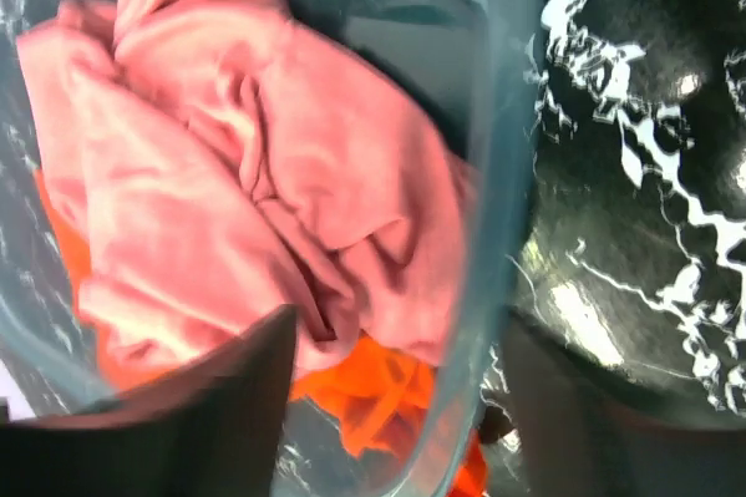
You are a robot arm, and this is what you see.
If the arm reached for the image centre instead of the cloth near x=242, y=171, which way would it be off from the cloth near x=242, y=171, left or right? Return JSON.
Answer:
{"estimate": "right"}
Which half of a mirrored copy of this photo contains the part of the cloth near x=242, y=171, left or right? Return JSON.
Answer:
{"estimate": "right"}
